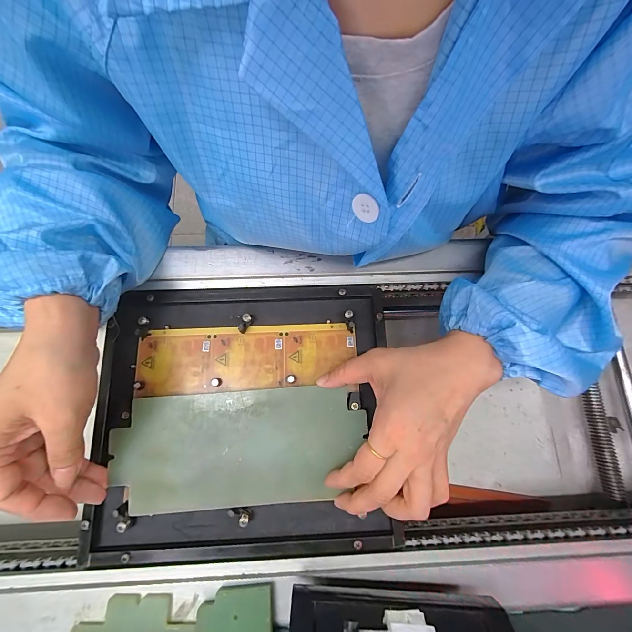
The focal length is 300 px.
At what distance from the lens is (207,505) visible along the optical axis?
253mm

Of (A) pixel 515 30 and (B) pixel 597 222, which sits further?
(B) pixel 597 222

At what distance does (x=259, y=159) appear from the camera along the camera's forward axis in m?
0.197

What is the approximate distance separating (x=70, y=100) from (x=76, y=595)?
36.9 centimetres

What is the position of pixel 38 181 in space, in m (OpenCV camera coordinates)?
(-0.218, -0.106, 0.236)

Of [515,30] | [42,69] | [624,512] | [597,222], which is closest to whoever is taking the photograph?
[515,30]

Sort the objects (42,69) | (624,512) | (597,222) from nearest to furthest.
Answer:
1. (42,69)
2. (597,222)
3. (624,512)

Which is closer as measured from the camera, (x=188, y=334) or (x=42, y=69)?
(x=42, y=69)

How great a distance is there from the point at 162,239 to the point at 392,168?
238 mm

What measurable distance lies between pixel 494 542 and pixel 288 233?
0.321 meters

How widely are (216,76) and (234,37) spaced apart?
2.2cm

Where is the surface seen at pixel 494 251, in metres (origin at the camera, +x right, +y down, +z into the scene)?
(0.161, -0.058, 0.270)

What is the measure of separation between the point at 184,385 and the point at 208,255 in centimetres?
13.2

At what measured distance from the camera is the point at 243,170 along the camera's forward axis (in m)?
0.205

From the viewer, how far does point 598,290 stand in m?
0.221

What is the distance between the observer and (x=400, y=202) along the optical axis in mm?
204

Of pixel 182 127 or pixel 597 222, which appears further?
pixel 597 222

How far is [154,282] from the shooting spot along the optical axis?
0.990 feet

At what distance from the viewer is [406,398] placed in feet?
0.727

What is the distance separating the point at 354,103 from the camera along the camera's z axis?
15.2 centimetres

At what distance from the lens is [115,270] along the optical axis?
0.240 metres

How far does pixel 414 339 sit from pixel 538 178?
9.37 inches

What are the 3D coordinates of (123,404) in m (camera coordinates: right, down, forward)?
(-0.178, 0.081, 0.277)
